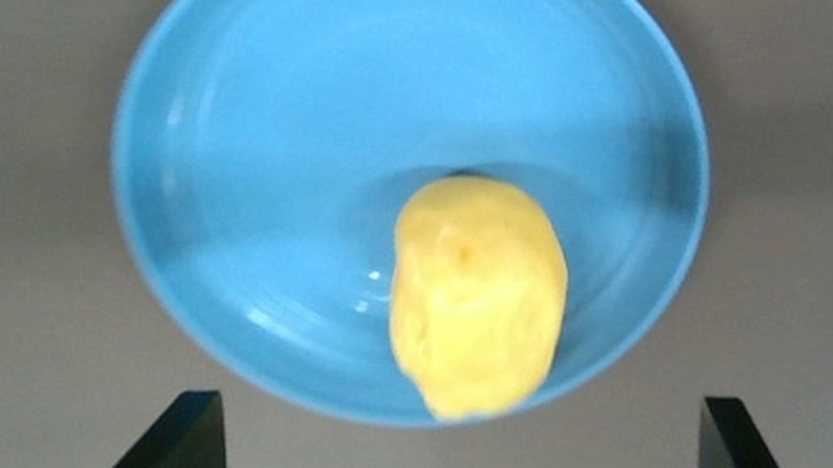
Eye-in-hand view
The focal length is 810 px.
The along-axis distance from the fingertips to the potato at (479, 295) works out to 0.10 m.
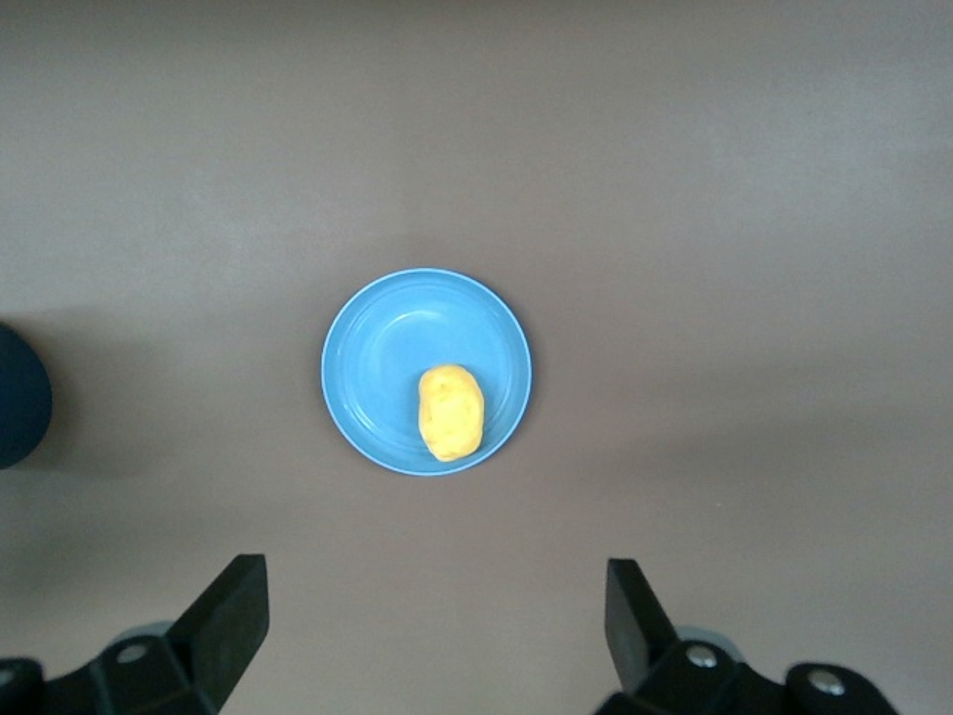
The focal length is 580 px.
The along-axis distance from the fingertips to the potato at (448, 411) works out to 0.36 m.
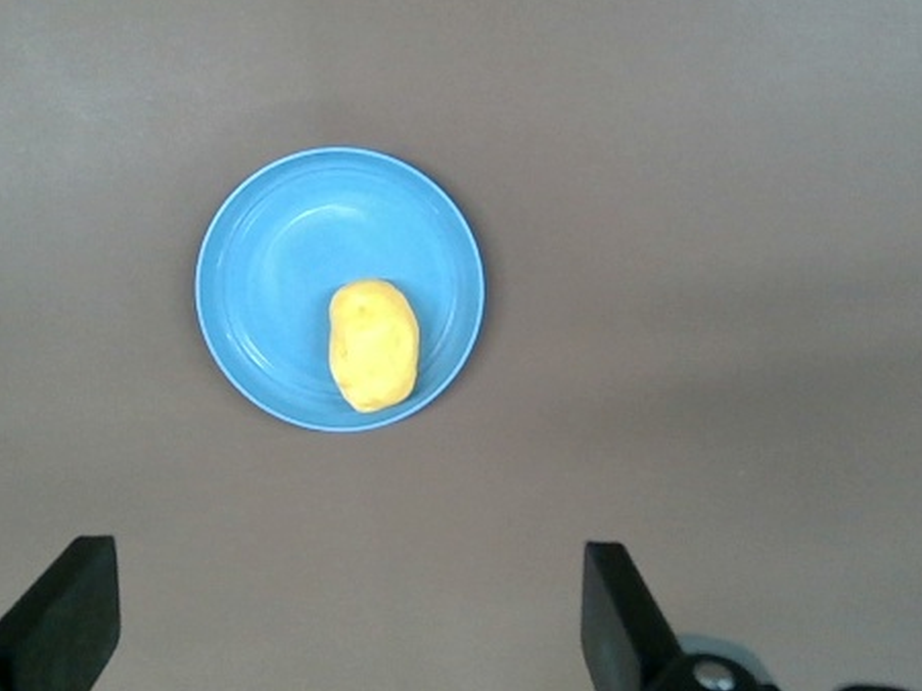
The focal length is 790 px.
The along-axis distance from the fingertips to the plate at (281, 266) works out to 0.40 m.
